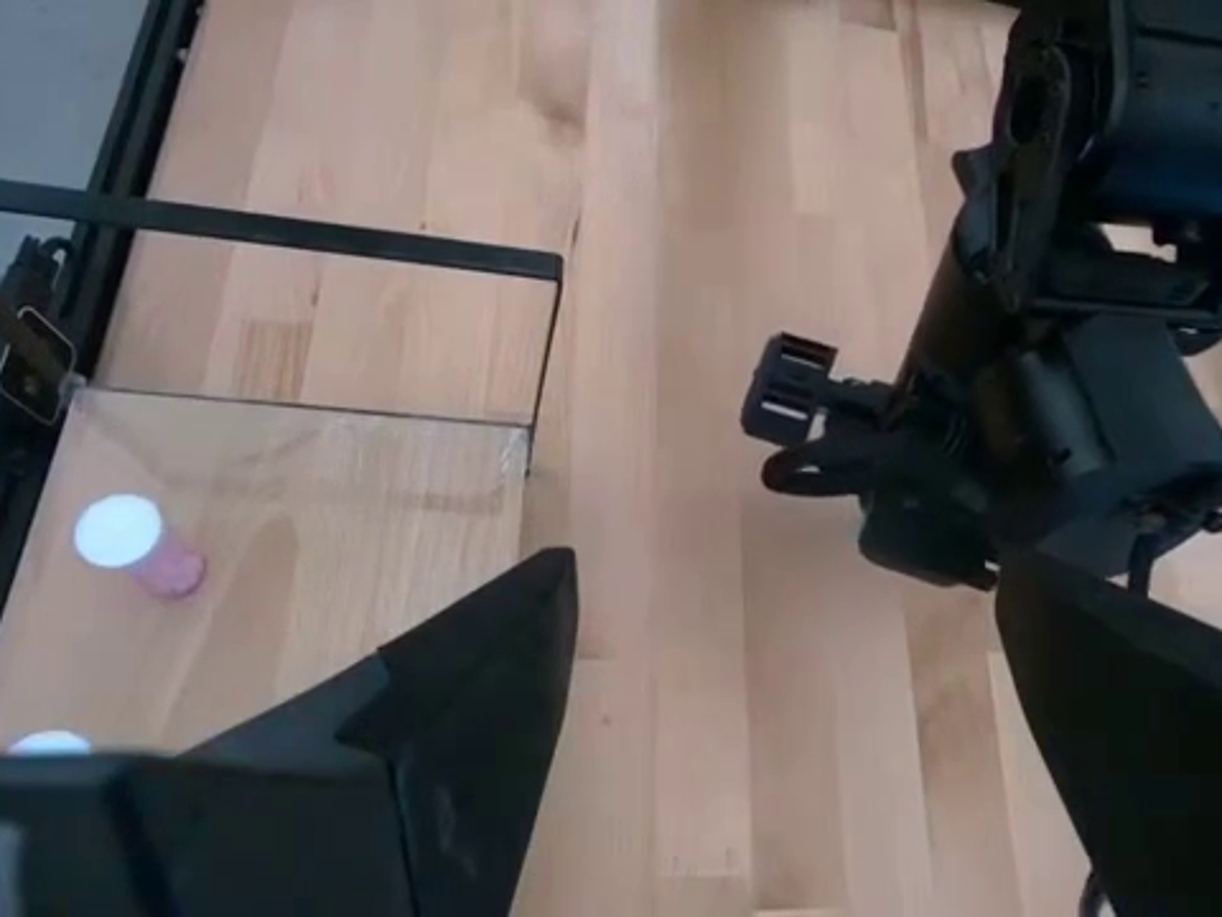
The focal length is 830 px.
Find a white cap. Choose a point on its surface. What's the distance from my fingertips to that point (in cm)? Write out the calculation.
Where the fingertips would meet: at (782, 597), depth ≈ 10.9 cm
White cap: at (120, 523), depth ≈ 28.7 cm
Ahead = object depth − fingertip depth = 28.7 − 10.9 = 17.8 cm
Right of the fingertips ≈ -21.4 cm
Down from the fingertips ≈ 0.5 cm
Distance = √(ahead² + right² + down²) = √(17.8² + (-21.4)² + 0.5²) = 27.8 cm
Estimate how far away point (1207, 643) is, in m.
0.080
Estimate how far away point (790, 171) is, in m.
0.564
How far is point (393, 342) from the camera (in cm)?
45.2
